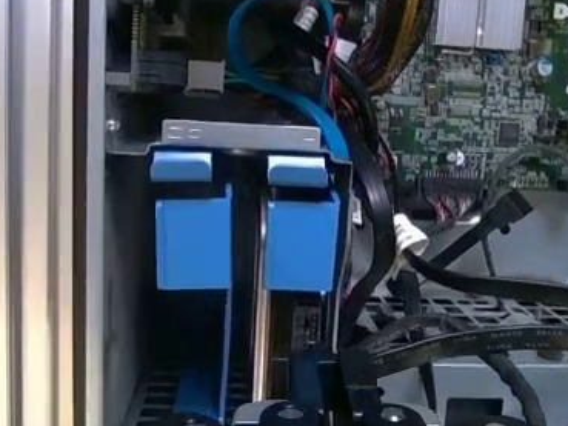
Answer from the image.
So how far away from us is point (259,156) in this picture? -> 17.7 centimeters
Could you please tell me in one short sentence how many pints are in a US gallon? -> There are eight pints in a US gallon.
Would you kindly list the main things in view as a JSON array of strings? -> ["green circuit board", "blue plastic parts", "black cables", "blue cable", "metal bracket", "metal frame", "cable connectors"]
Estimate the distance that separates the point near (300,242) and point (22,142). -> 20.4 centimeters
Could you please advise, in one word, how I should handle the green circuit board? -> Gently
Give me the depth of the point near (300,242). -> 17.4 centimeters
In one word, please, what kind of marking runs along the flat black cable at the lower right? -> Text
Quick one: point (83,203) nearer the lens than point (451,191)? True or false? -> true
